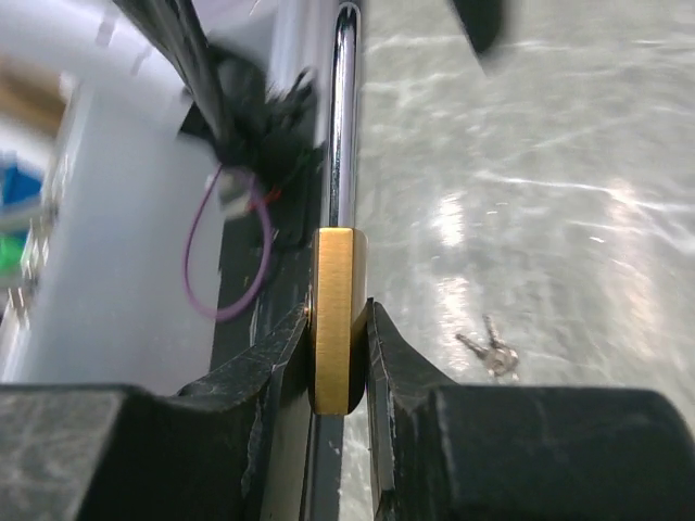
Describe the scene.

A dark gripper holds a brass-coloured padlock with a long, shiny shackle over a grey, marbled surface. A small bunch of keys lies on that surface. To the left are a blurry pale object, dark parts and a loop of purple cable.

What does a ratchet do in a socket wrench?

It lets the handle swing back freely while turning the fastener in only one direction.

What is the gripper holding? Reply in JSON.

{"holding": "brass-coloured padlock"}

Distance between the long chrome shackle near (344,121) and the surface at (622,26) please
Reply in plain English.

Straight-line distance, the long chrome shackle near (344,121) to the surface at (622,26): 36.7 centimeters.

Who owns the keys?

The photo can't show who owns them.

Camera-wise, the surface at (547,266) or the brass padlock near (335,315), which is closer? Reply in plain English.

For the surface at (547,266) versus the brass padlock near (335,315), closer to the camera is the brass padlock near (335,315).

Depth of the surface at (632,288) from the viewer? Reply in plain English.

From where the picture was taken, the surface at (632,288) is about 29.3 centimeters away.

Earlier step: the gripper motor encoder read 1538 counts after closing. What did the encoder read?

1538 counts

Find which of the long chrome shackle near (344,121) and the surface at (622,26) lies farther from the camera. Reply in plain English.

Seen from the camera, of the long chrome shackle near (344,121) and the surface at (622,26) the further one is the surface at (622,26).

